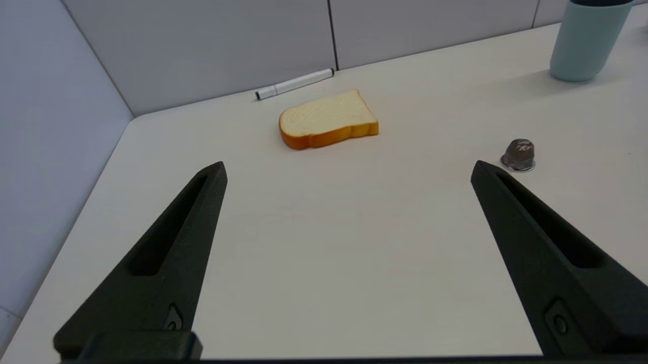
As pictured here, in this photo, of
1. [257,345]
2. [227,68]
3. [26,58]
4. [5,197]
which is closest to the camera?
[257,345]

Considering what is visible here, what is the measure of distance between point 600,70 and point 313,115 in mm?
444

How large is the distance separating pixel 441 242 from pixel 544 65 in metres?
0.418

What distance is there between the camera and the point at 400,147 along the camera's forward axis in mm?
427

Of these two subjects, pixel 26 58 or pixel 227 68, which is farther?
pixel 227 68

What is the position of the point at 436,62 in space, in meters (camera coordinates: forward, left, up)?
(0.600, -0.199, 0.229)

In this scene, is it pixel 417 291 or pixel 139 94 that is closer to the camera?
pixel 417 291

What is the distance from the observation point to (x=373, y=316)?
266mm

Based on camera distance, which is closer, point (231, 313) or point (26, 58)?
point (231, 313)

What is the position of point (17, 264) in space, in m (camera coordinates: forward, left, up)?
(0.338, 0.325, -0.082)

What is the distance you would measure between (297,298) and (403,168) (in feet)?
0.660

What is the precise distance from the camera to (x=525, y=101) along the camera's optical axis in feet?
1.518

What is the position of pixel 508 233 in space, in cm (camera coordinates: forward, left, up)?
(9.8, -5.4, -1.4)

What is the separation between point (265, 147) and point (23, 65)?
307 millimetres

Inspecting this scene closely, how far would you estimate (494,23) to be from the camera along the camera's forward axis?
633 millimetres

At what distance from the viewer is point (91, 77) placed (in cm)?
52.3

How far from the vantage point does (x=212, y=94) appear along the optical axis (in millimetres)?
629

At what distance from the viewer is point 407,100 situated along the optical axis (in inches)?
20.30

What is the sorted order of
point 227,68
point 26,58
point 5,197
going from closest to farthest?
1. point 5,197
2. point 26,58
3. point 227,68

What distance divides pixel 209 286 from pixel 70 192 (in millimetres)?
273

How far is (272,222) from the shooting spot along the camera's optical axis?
363 mm

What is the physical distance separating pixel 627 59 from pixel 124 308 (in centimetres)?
70.7

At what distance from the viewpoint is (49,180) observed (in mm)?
401
